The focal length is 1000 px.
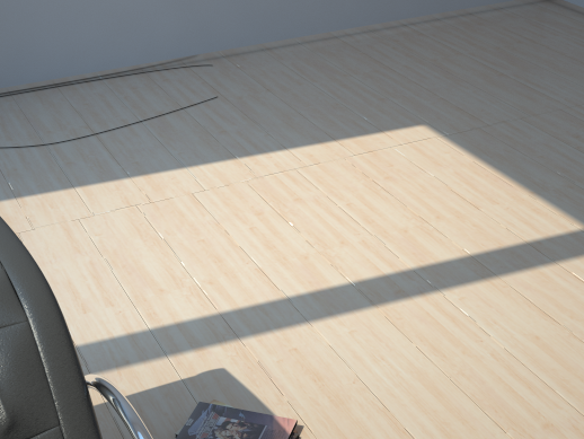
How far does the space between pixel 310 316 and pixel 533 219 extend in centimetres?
114

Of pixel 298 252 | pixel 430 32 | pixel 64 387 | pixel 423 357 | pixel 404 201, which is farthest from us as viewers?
pixel 430 32

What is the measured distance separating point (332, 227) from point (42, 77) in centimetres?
226

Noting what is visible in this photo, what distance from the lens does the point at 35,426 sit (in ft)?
7.07

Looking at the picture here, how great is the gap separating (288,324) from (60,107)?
2.38 metres

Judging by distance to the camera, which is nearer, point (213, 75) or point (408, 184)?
point (408, 184)

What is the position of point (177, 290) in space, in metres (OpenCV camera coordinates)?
(-0.42, 0.26, 3.63)

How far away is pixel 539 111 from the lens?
5.07 meters

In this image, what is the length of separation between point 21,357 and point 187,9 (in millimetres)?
3785

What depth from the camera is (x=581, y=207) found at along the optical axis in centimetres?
414

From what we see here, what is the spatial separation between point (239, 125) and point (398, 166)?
0.90 m

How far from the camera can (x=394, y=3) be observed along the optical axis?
628cm

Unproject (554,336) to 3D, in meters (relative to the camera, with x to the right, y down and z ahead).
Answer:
(0.87, 0.39, 3.32)

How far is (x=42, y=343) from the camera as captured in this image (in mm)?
2239

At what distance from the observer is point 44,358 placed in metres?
2.22

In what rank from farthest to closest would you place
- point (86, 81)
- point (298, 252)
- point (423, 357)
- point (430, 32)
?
point (430, 32), point (86, 81), point (298, 252), point (423, 357)

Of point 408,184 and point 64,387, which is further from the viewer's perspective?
point 408,184

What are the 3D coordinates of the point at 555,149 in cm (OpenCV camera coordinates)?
(123, -33, 465)

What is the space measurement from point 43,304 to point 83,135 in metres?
2.72

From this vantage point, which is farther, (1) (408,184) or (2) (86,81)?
(2) (86,81)

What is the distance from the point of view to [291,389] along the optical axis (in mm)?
3103

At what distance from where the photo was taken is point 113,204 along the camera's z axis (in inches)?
167

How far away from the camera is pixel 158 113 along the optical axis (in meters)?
5.15
